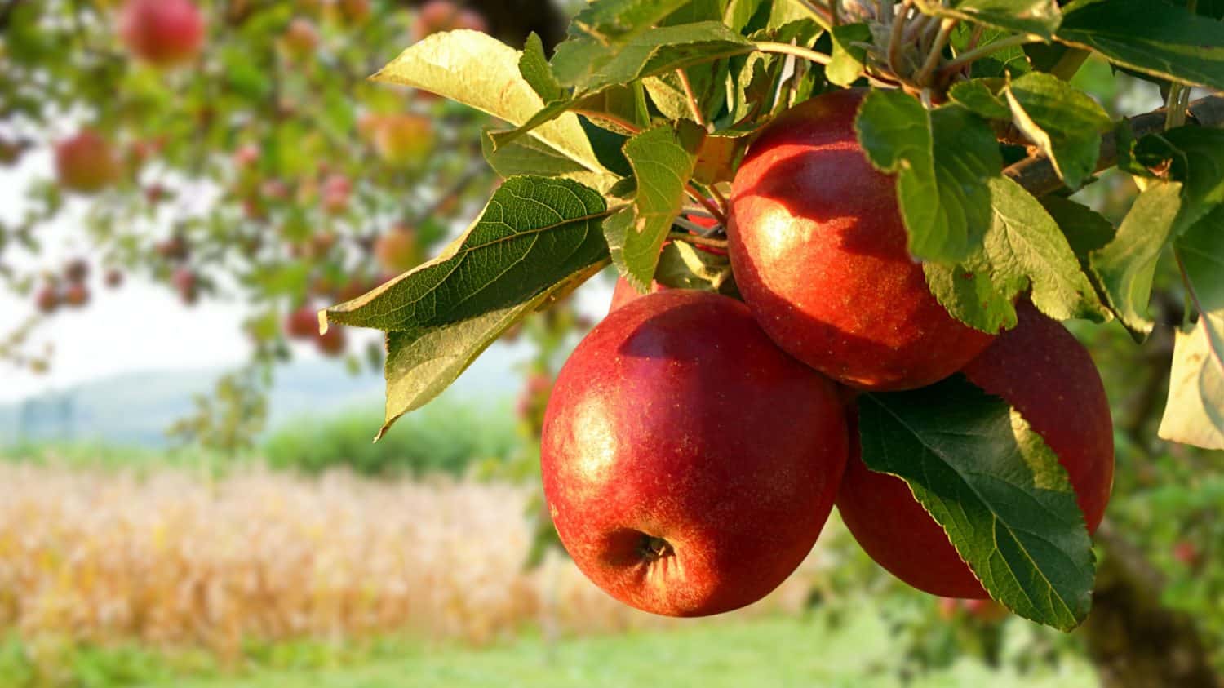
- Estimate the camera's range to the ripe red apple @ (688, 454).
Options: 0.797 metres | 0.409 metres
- 0.409 metres
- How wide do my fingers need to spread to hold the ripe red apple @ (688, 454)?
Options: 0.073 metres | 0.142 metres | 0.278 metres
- 0.073 metres
